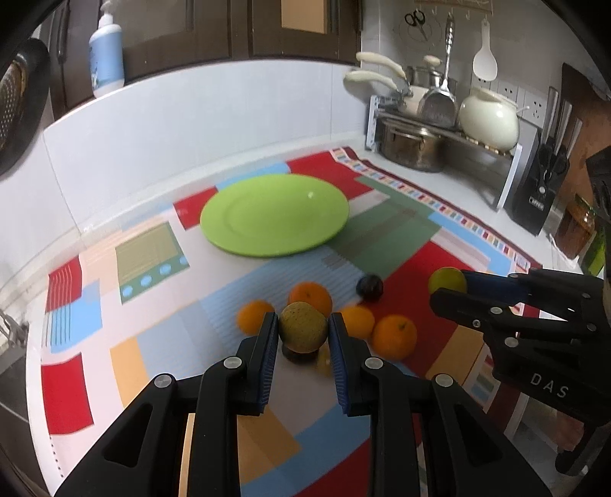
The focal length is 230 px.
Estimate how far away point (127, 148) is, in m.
0.269
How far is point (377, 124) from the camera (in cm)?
54.3
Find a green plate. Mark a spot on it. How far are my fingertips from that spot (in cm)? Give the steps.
Where the fingertips would meet: at (302, 320), depth ≈ 13.1 cm
Green plate: at (270, 214), depth ≈ 34.9 cm
Ahead = object depth − fingertip depth = 34.9 − 13.1 = 21.8 cm
Right of the fingertips ≈ -4.8 cm
Down from the fingertips ≈ -10.3 cm
Total distance = √(ahead² + right² + down²) = √(21.8² + (-4.8)² + (-10.3)²) = 24.6 cm
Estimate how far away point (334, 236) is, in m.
0.317
